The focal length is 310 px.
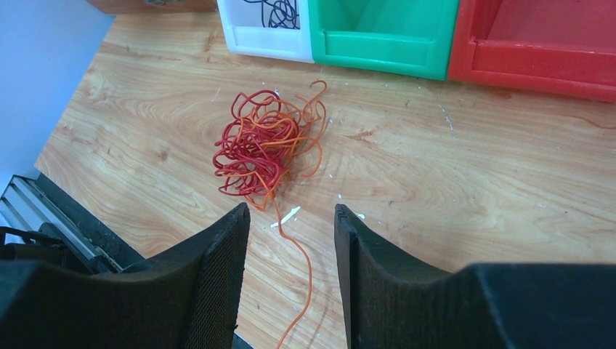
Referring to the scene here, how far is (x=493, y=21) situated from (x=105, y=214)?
1.606 feet

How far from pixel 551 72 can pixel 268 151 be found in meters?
0.203

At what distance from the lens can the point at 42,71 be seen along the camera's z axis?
57.8cm

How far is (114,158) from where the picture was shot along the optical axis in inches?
17.81

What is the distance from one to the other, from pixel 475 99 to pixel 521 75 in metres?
0.043

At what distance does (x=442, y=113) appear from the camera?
250 millimetres

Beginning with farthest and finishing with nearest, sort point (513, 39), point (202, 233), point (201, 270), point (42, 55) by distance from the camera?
point (42, 55) → point (513, 39) → point (202, 233) → point (201, 270)

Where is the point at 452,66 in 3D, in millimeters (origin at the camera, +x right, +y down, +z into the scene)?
(105, -75, 221)

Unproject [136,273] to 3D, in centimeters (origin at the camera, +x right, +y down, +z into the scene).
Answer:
(-3.7, 2.2, 6.9)

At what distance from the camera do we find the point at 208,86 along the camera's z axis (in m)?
0.402

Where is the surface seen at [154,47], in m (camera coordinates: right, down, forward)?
(-0.243, -0.202, 0.500)

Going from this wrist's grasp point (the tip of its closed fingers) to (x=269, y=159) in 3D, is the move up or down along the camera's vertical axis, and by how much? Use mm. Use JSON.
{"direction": "up", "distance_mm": 30}

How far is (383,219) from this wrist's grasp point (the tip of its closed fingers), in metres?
0.119

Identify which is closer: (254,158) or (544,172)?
(544,172)

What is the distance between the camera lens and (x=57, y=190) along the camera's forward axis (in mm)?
520

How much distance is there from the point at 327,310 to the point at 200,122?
26.6 centimetres

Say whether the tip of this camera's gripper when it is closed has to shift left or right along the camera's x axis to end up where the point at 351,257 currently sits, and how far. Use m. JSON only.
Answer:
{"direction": "right", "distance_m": 0.021}

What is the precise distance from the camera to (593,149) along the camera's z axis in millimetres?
198

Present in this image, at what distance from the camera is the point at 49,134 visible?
2.013 ft

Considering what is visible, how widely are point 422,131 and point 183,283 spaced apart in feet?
0.750

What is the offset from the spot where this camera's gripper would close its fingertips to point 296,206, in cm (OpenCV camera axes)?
(-0.2, 1.1, 13.7)

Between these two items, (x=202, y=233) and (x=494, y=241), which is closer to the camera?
(x=202, y=233)

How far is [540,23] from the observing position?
0.234 metres

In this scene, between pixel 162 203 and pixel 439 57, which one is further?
pixel 162 203

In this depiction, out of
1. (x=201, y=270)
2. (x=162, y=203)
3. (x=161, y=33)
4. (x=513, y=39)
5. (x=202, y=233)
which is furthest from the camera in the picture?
(x=161, y=33)

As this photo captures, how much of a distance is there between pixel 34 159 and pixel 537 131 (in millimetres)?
800

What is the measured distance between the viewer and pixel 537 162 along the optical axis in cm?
20.9
